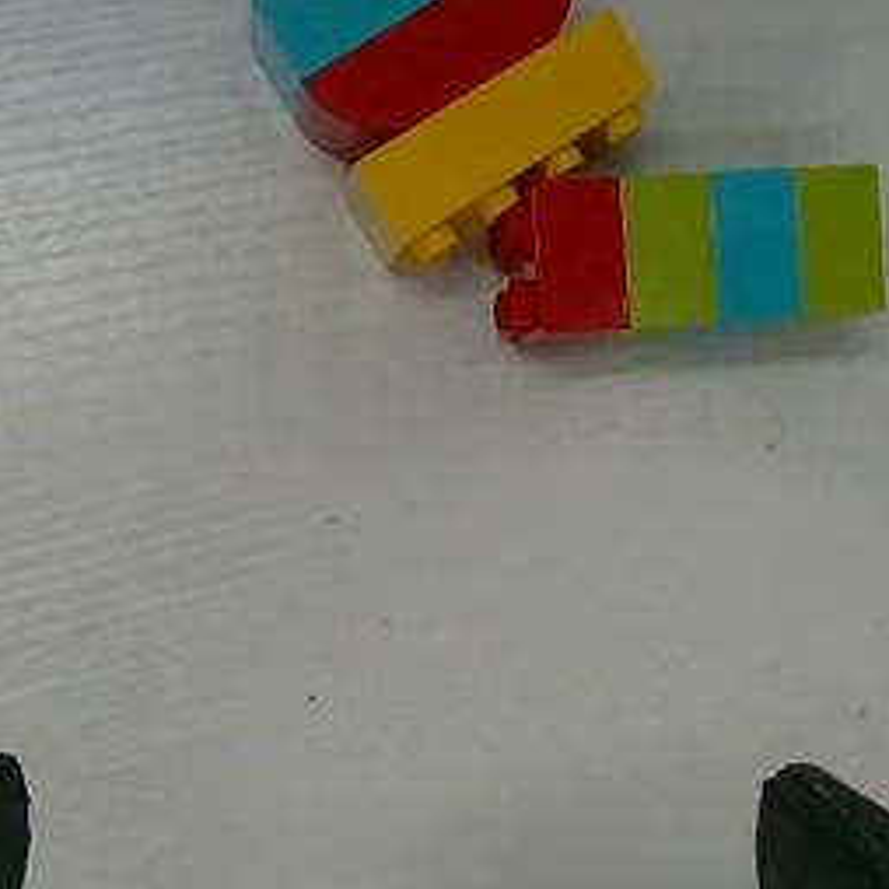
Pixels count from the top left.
Toward the lime-green brick at (845, 260), how far does the yellow brick at (425, 190) need to go in each camera direction: left/right, up/down, forward/back?
Options: left by 0.089 meters, down by 0.011 meters, forward by 0.012 meters | right by 0.089 meters, down by 0.011 meters, forward by 0.012 meters
Answer: right by 0.089 meters, down by 0.011 meters, forward by 0.012 meters
Would a finger opening of 0.044 meters be wide enough for the yellow brick at (425, 190)?
Options: Yes | No
Answer: Yes
